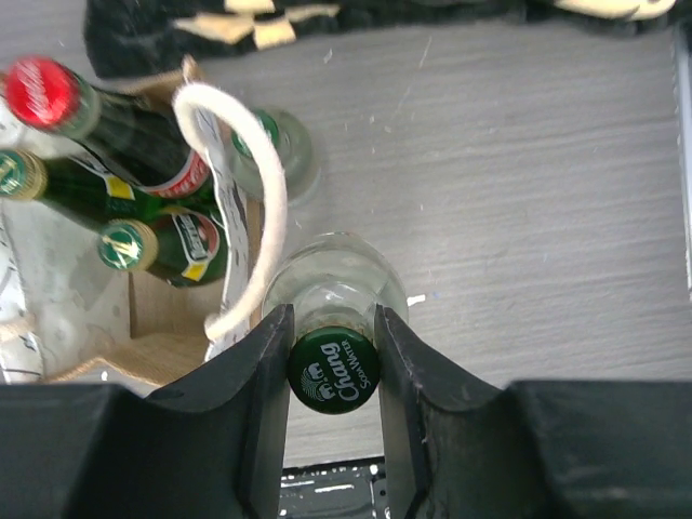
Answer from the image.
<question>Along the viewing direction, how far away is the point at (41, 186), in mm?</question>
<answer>231 mm</answer>
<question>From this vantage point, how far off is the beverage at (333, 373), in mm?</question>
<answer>121 mm</answer>
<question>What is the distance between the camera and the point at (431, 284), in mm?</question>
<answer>415 mm</answer>
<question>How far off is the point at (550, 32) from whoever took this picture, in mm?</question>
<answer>400 mm</answer>
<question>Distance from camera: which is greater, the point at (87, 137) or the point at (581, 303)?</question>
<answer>the point at (581, 303)</answer>
